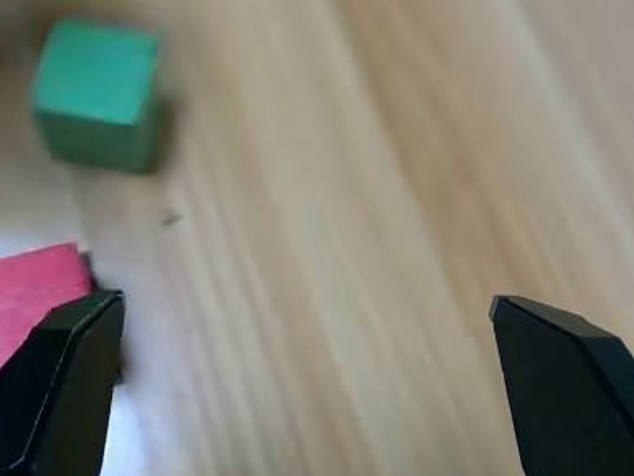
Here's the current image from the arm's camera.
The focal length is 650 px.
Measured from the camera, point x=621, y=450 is 3.5 in away.
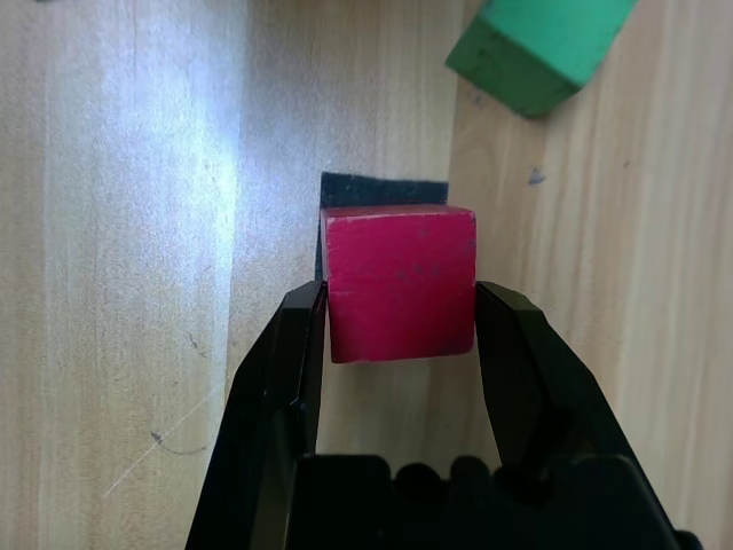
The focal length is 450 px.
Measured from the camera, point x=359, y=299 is 5.0 in away.
